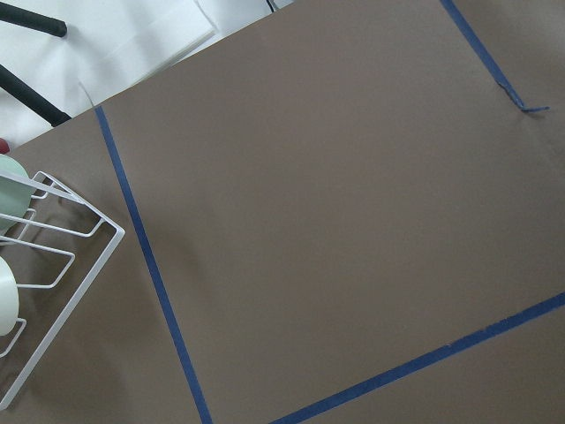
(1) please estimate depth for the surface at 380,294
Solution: 15.1 inches
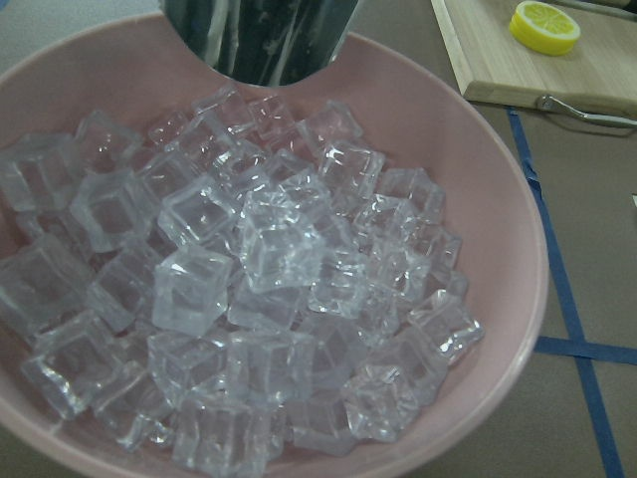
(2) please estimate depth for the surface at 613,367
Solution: 9.9 inches
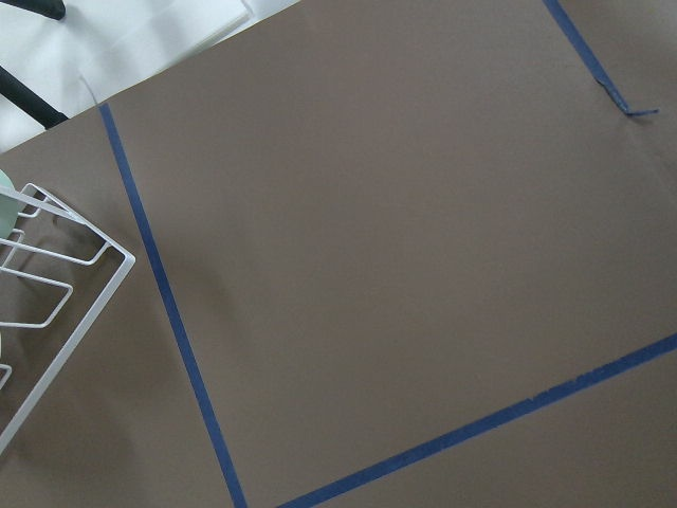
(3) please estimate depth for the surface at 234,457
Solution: 15.2 inches
